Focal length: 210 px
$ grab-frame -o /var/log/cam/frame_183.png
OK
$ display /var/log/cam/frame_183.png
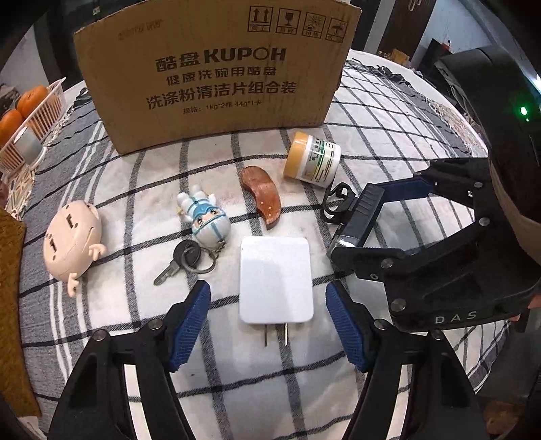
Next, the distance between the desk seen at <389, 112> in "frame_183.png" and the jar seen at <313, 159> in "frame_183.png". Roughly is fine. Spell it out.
twenty-six centimetres
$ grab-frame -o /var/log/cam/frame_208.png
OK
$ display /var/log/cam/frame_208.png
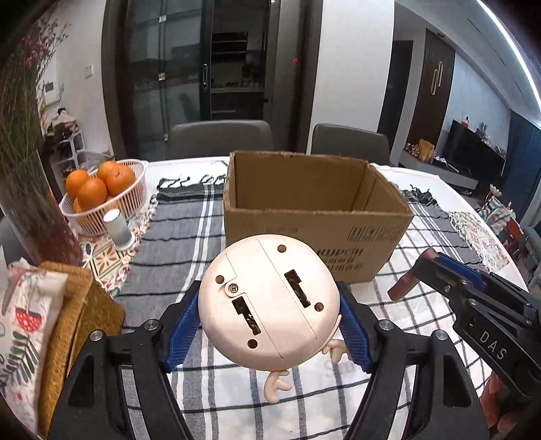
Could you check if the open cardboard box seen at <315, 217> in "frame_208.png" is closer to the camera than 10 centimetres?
nope
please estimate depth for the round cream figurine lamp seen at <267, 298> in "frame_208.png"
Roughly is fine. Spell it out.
nine centimetres
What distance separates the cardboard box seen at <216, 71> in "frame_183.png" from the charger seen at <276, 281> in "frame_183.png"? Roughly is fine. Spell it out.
sixteen centimetres
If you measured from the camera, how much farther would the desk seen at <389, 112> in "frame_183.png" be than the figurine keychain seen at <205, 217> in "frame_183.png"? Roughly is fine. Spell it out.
fourteen centimetres
